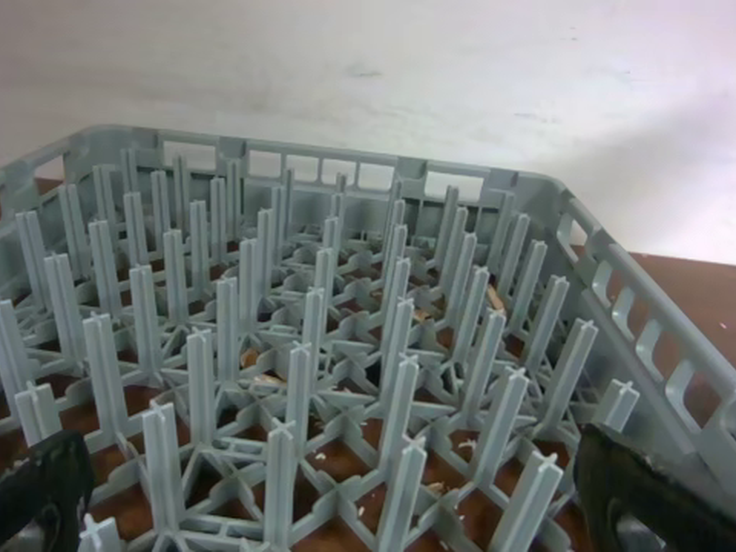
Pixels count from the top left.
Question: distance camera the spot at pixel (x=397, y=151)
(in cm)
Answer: 59.0

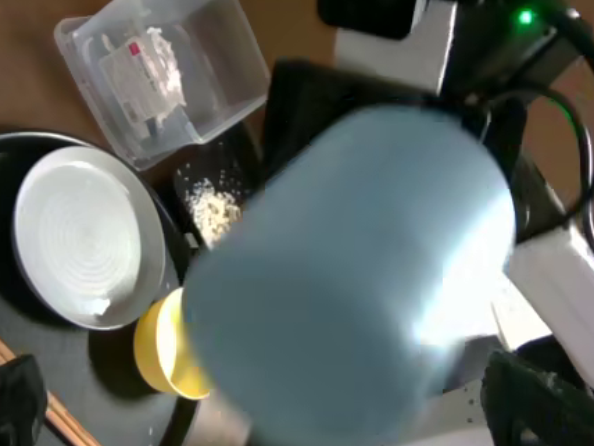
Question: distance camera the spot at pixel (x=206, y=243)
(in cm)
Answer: 63.8

